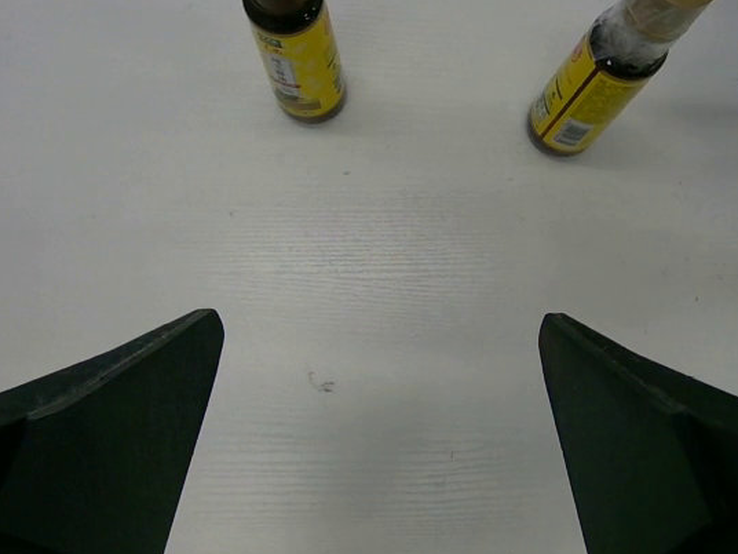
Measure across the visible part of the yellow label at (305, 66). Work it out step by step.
Physical size ≈ 3.9 cm
Edges: (268, 77), (339, 57)
Size in pixels = √((339 − 268)² + (77 − 57)²) = 74 px
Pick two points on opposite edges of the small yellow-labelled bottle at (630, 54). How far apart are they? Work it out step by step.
Physical size ≈ 3.5 cm
Edges: (593, 22), (653, 74)
Size in pixels = √((653 − 593)² + (74 − 22)²) = 79 px
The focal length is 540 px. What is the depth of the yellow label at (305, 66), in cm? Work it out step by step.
Depth = focal length × physical size ÷ size in pixels = 540 × 3.9 ÷ 74 = 28.5 cm
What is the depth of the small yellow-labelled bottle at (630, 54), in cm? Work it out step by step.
Depth = focal length × physical size ÷ size in pixels = 540 × 3.5 ÷ 79 = 23.9 cm
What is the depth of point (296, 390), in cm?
31.4
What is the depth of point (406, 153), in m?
0.336
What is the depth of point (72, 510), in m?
0.083
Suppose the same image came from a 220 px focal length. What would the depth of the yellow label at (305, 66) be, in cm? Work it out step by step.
Depth = focal length × physical size ÷ size in pixels = 220 × 3.9 ÷ 74 = 11.6 cm
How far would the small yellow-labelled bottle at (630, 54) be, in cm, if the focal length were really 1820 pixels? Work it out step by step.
Depth = focal length × physical size ÷ size in pixels = 1820 × 3.5 ÷ 79 = 80.6 cm
